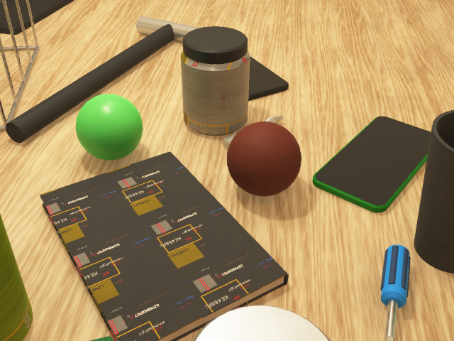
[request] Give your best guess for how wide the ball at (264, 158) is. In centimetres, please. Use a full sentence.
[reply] The ball at (264, 158) is roughly 6.6 cm across.
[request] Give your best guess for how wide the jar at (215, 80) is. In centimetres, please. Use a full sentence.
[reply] The jar at (215, 80) is roughly 7.1 cm across.
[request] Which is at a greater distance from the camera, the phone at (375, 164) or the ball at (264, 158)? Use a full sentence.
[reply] Comparing how far the phone at (375, 164) and the ball at (264, 158) are from the camera, the farther is the phone.
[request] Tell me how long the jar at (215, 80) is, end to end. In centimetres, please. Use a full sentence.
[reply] A ruler laid along the jar at (215, 80) would read about 11.7 cm.
